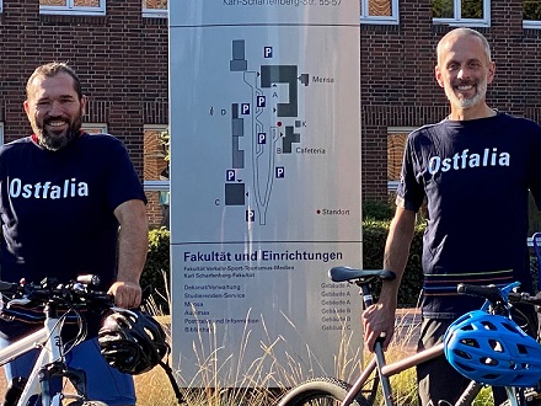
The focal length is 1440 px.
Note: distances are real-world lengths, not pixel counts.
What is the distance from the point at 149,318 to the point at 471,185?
1.30m

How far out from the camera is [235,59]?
28.2ft

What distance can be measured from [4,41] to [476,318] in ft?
60.3

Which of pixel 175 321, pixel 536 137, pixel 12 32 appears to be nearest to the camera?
pixel 536 137

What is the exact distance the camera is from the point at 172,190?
8526mm

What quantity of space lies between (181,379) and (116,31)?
1542cm

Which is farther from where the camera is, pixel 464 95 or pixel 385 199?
pixel 385 199

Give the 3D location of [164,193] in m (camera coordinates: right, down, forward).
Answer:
(-1.71, -0.15, 23.14)

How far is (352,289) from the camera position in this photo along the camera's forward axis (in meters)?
8.48

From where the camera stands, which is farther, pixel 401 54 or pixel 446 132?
pixel 401 54

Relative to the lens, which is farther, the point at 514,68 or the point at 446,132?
the point at 514,68

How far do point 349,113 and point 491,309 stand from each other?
359 centimetres

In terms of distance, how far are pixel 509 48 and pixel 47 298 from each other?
2038 centimetres

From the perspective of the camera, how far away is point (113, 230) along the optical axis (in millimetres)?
5681

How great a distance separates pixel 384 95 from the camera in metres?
24.0

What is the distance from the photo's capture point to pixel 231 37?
861 centimetres

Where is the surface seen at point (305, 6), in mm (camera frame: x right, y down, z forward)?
(210, -1176, 8658)

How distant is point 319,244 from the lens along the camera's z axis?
27.8 ft

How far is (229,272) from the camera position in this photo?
8.44m

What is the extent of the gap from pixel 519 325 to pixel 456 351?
0.37 metres

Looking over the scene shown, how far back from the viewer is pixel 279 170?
850 centimetres

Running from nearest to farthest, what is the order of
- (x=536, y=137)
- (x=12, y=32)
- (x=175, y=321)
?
(x=536, y=137) → (x=175, y=321) → (x=12, y=32)

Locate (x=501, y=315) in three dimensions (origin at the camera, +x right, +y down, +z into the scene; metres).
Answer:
(0.82, 0.40, 5.14)
